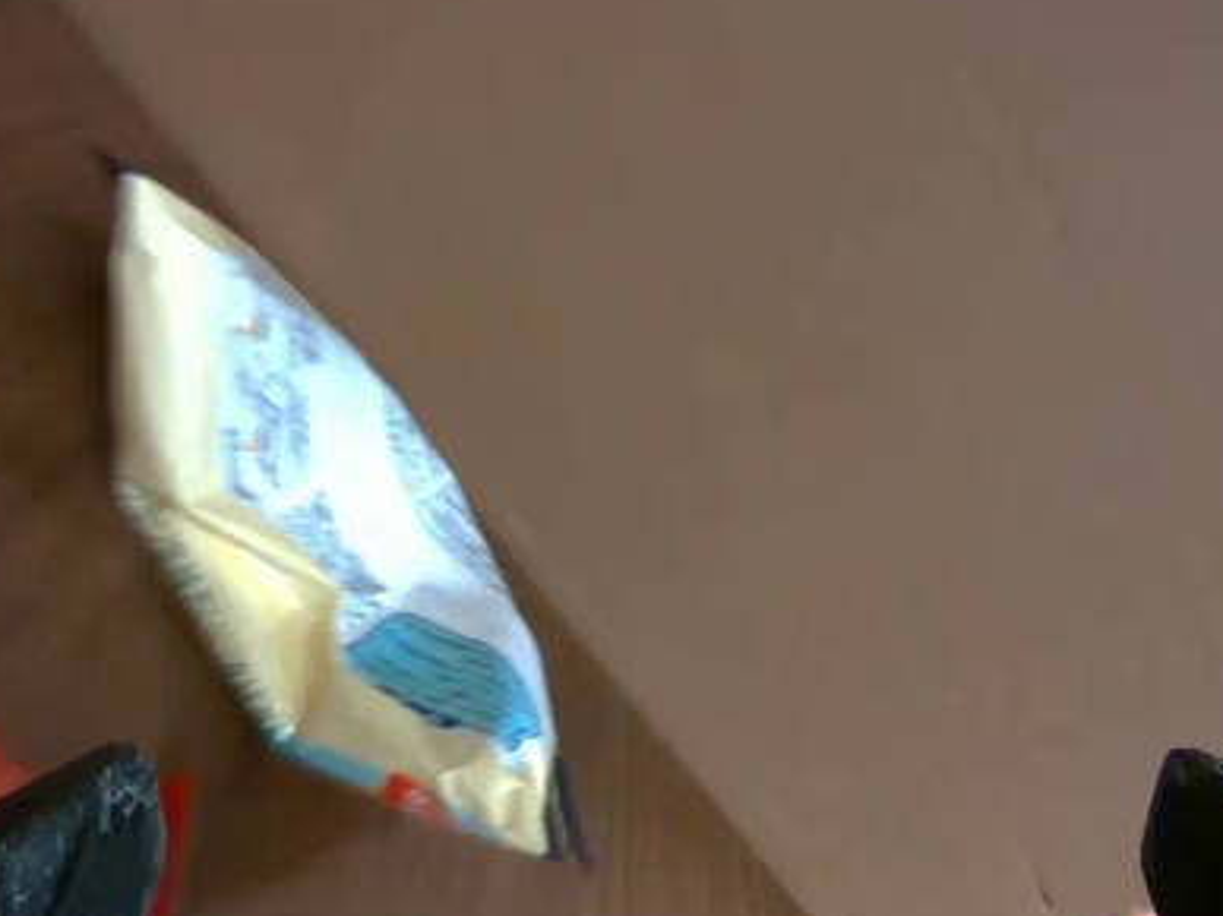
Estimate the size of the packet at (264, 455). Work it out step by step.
True span ≈ 18.4 cm
Edges: (117, 220), (507, 844)
Apparent span = sqrt((507 - 117)^2 + (844 - 220)^2) = 736 px
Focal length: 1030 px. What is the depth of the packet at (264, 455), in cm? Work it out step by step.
Distance from the camera = focal length * true span / apparent span = 1030 * 18.4 / 736 = 25.8 cm
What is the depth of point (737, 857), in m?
0.520
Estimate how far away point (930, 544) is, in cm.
45.6
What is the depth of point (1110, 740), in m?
0.503
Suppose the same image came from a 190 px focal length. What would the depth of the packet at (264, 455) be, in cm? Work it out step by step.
Distance from the camera = focal length * true span / apparent span = 190 * 18.4 / 736 = 4.7 cm
